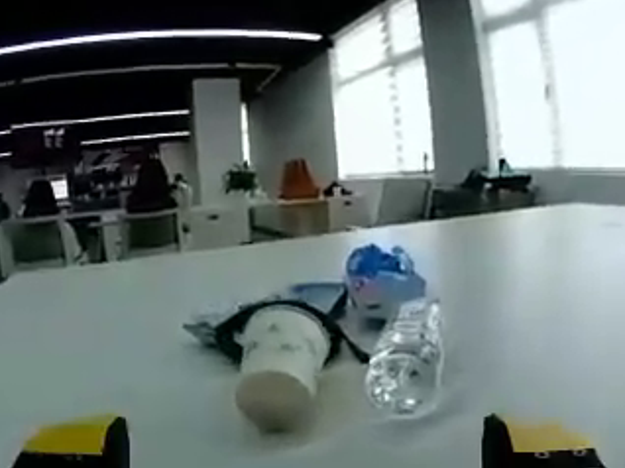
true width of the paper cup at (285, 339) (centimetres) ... 5.4
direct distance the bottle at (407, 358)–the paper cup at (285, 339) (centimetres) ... 9.2
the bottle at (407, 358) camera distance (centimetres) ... 27.5
